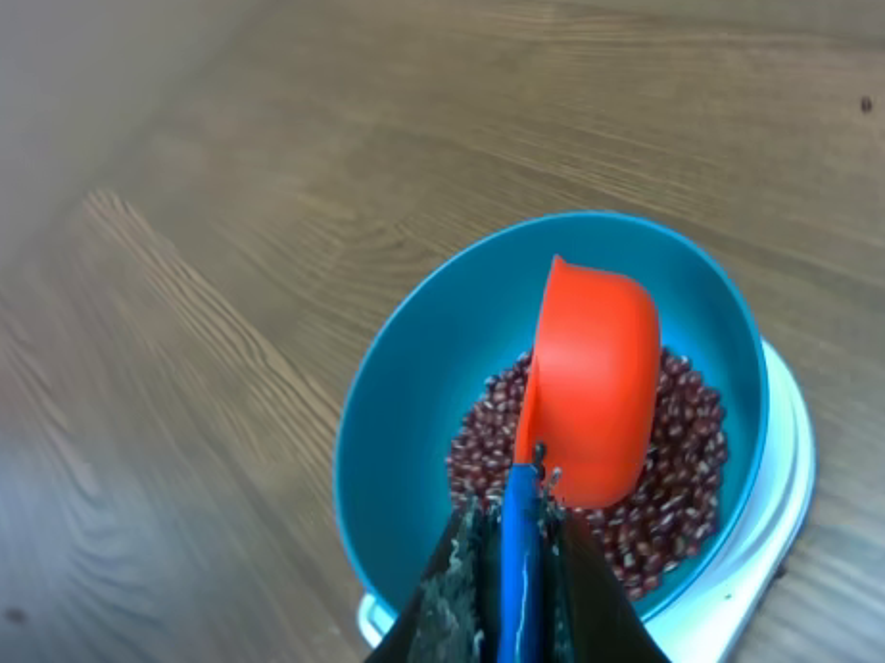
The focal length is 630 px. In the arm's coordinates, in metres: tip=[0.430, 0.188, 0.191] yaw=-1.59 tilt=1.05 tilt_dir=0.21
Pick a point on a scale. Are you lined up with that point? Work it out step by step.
Scale: at (693, 631)
Going straight down, the gripper lands at: (537, 543)
Gap right in the picture ≈ -0.005 m, after correcting for the viewing angle (in raw pixels, the point is right of the landing spot)
Gap up in the picture ≈ 0.007 m, after correcting for the viewing angle (in raw pixels, the point is below the landing spot)
Picture right, in the arm's axes = (cos(yaw), sin(yaw)) = (cos(-1.59), sin(-1.59)) = (-0.019, -1.000)
Picture up, in the arm's axes = (-sin(yaw), cos(yaw)) = (1.000, -0.019)
Move = gap right × picture right + gap up × picture up = -0.005 × (-0.019, -1.000) + 0.007 × (1.000, -0.019) = (0.007, 0.005) m
Target = tip + move = (0.430, 0.188) + (0.007, 0.005) = (0.437, 0.193) m
Distance to move = √(0.007² + 0.005²) = 0.009 m
Lined up (within 0.02 m)? 0.009 < 0.02, so yes
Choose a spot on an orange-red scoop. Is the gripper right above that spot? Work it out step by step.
Orange-red scoop: at (588, 406)
Going straight down, the gripper lands at: (537, 543)
Gap right in the picture ≈ -0.003 m
Gap up in the picture ≈ 0.040 m
Picture right, in the arm's axes = (cos(yaw), sin(yaw)) = (cos(-1.59), sin(-1.59)) = (-0.019, -1.000)
Picture up, in the arm's axes = (-sin(yaw), cos(yaw)) = (1.000, -0.019)
Move = gap right × picture right + gap up × picture up = -0.003 × (-0.019, -1.000) + 0.040 × (1.000, -0.019) = (0.040, 0.002) m
Target = tip + move = (0.430, 0.188) + (0.040, 0.002) = (0.470, 0.190) m
Distance to move = √(0.040² + 0.002²) = 0.040 m
Lined up (within 0.02 m)? 0.040 ≥ 0.02, so no
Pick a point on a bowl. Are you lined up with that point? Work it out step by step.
Bowl: at (455, 335)
Going straight down, the gripper lands at: (537, 543)
Gap right in the picture ≈ -0.094 m
Gap up in the picture ≈ 0.130 m
Picture right, in the arm's axes = (cos(yaw), sin(yaw)) = (cos(-1.59), sin(-1.59)) = (-0.019, -1.000)
Picture up, in the arm's axes = (-sin(yaw), cos(yaw)) = (1.000, -0.019)
Move = gap right × picture right + gap up × picture up = -0.094 × (-0.019, -1.000) + 0.130 × (1.000, -0.019) = (0.132, 0.092) m
Target = tip + move = (0.430, 0.188) + (0.132, 0.092) = (0.562, 0.280) m
Distance to move = √(0.132² + 0.092²) = 0.161 m
Lined up (within 0.02 m)? 0.161 ≥ 0.02, so no
